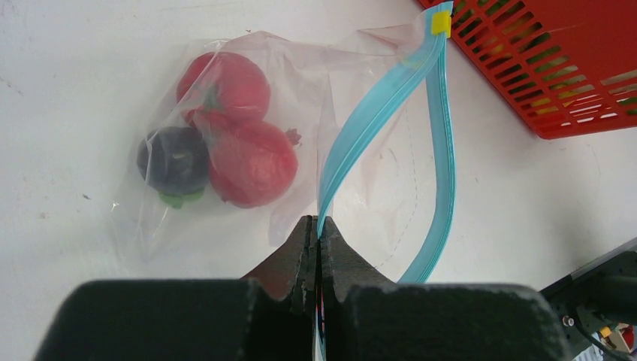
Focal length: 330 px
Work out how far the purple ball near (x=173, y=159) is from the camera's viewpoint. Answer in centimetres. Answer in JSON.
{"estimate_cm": 30.0}
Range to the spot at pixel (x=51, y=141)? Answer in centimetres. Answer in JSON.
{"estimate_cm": 29.6}
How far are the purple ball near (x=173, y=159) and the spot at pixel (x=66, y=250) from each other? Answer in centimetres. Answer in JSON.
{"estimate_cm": 12.2}
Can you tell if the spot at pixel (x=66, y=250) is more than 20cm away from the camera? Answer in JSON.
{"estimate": true}
